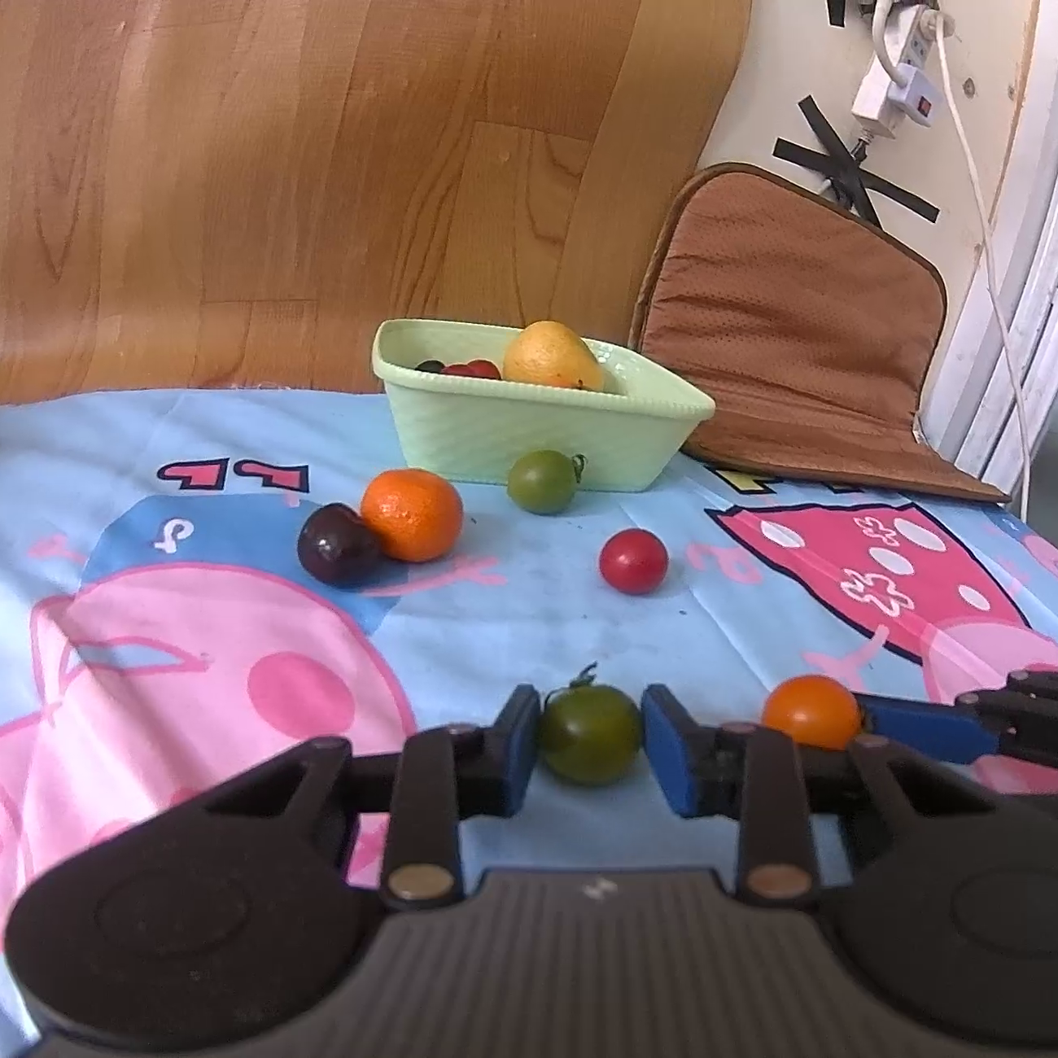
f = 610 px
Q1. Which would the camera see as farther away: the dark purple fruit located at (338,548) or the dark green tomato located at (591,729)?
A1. the dark purple fruit

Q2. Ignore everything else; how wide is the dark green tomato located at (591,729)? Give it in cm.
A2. 2.6cm

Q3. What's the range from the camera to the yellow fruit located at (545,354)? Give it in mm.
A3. 346mm

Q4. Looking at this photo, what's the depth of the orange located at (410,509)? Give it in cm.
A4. 20.3cm

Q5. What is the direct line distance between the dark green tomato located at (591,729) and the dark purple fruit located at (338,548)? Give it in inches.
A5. 4.0in

